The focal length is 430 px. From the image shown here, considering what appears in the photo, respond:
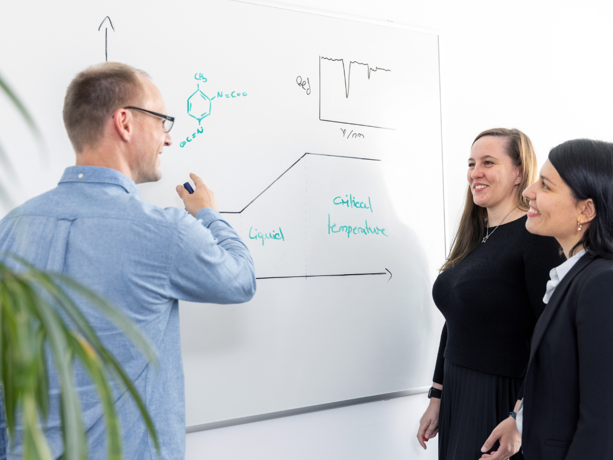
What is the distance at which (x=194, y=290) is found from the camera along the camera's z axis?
0.83 m

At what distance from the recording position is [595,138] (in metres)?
1.98

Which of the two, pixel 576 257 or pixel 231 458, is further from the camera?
pixel 231 458

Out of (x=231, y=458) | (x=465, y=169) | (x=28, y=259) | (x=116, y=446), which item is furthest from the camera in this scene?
(x=465, y=169)

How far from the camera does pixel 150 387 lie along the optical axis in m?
0.82

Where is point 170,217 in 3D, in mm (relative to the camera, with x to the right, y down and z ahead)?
(-254, -24, 802)

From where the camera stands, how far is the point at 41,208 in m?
0.79

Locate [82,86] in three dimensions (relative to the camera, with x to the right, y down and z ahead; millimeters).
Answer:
(-439, -281, 842)

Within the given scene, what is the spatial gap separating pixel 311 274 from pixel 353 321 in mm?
228

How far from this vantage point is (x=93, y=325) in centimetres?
76

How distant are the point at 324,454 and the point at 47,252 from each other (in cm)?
111

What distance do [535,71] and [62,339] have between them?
2.09m

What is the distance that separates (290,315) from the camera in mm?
1356

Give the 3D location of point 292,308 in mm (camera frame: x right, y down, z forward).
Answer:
(-44, 247, 1358)

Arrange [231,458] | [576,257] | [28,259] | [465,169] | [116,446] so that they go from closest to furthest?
[116,446], [28,259], [576,257], [231,458], [465,169]

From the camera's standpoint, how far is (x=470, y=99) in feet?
5.60

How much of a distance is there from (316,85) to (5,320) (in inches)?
50.1

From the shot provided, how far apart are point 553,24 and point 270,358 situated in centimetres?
183

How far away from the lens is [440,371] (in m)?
1.44

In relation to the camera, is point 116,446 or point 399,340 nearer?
point 116,446

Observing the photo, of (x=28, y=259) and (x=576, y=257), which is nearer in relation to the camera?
(x=28, y=259)

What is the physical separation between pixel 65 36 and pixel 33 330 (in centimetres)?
113

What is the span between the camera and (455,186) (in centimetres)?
167
